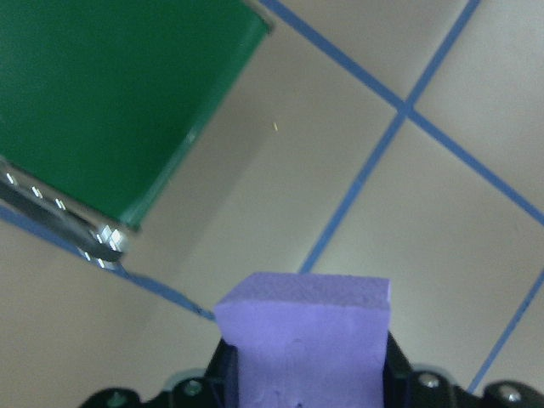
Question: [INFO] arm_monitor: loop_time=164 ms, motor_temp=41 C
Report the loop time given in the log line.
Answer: The loop time is 164 ms.

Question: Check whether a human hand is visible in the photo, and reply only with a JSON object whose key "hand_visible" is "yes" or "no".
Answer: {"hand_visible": "no"}

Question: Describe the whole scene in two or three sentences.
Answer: A purple block sits between dark gripper parts at the bottom of the view. Below it is a pale surface marked with blue lines that form a grid. A green object with a flat top fills the upper left, with a shiny metallic part along its lower edge.

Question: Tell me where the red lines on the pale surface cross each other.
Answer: The lines are blue rather than red, and two of them cross toward the upper right.

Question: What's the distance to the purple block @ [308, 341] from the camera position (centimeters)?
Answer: I'd say 13.5 cm.

